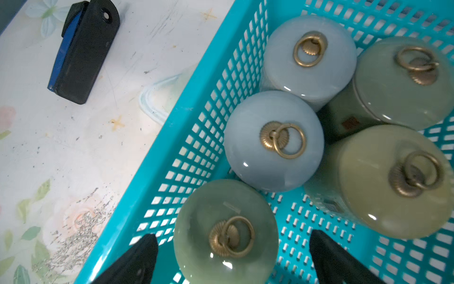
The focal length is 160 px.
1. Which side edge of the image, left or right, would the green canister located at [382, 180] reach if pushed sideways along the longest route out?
Left
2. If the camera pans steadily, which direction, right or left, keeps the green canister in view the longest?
Right
